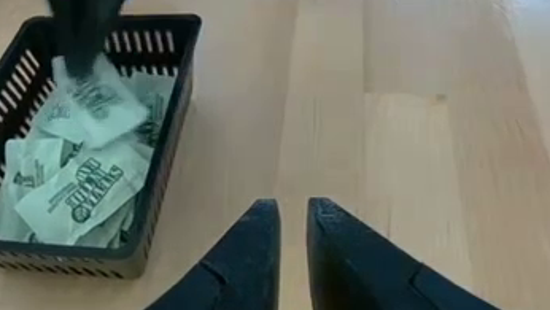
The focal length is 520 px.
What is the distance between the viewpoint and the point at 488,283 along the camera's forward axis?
0.811 feet

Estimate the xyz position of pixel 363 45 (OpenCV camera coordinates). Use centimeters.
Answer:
(6.0, -7.6, 35.8)

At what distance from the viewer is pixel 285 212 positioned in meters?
0.275

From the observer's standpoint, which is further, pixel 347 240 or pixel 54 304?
pixel 54 304

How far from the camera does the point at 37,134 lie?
268mm

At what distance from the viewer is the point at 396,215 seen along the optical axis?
272 mm

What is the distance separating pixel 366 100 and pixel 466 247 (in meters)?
0.108

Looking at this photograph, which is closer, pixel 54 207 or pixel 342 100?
pixel 54 207

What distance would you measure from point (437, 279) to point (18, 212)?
0.710 ft

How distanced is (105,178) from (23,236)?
4.8 centimetres

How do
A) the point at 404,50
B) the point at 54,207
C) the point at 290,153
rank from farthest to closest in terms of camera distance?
the point at 404,50
the point at 290,153
the point at 54,207

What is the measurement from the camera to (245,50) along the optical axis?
36.1 cm

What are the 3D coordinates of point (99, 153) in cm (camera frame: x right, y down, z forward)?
(-8.8, -0.1, 25.0)

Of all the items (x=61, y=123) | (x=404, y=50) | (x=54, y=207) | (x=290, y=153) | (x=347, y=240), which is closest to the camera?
(x=347, y=240)

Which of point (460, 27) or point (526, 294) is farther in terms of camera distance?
point (460, 27)

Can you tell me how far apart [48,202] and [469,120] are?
9.32 inches

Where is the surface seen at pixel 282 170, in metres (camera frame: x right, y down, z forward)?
(0.003, 0.009, 0.292)

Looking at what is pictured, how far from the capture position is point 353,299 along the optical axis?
0.074m

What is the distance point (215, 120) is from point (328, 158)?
75 mm

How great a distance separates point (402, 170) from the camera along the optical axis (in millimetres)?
289

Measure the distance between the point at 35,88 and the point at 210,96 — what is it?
110 mm

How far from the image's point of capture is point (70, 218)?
234 millimetres

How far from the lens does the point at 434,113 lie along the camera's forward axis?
1.032 ft
